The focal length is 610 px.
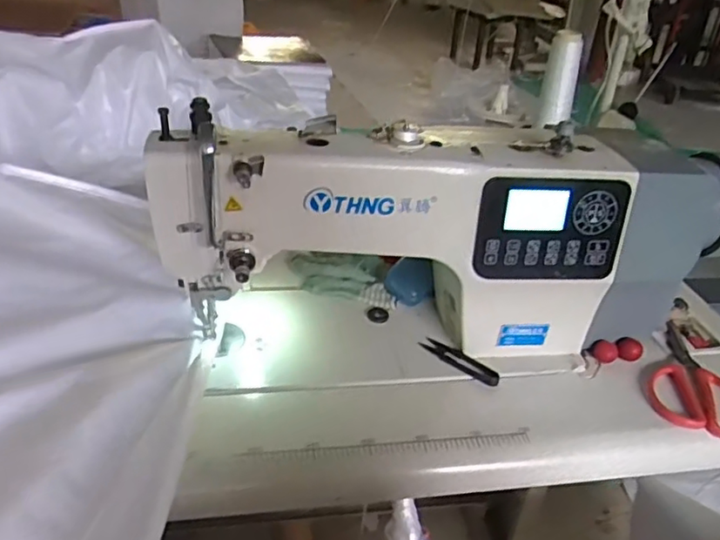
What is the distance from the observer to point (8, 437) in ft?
1.562

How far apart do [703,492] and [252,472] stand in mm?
1391

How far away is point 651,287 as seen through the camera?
72.4 centimetres

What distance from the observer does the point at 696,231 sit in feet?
2.185

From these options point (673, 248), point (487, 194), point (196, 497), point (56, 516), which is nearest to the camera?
point (56, 516)

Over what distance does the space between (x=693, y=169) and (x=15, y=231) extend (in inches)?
29.03

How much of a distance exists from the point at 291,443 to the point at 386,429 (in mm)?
93

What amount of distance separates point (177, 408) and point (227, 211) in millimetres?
178

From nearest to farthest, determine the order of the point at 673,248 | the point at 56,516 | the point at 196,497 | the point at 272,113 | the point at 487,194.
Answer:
the point at 56,516, the point at 196,497, the point at 487,194, the point at 673,248, the point at 272,113

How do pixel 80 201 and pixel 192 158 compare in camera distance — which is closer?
pixel 192 158

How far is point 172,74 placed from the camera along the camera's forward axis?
1430 mm

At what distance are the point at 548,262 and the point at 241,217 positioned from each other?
1.008ft

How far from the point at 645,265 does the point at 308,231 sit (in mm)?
408

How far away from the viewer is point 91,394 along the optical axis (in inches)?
21.24

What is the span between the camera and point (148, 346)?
62.9cm

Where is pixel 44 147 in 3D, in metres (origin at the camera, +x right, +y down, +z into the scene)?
(-0.662, -0.257, 1.306)

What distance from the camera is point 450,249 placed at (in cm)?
60.5

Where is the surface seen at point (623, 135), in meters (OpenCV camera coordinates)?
(0.307, -0.157, 0.709)

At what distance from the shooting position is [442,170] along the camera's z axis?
22.16 inches

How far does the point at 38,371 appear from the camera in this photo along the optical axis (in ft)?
1.814

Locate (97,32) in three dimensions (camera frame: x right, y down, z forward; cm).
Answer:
(-59.3, -53.7, 140.5)

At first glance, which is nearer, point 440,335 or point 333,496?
point 333,496

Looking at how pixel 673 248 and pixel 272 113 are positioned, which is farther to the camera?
pixel 272 113
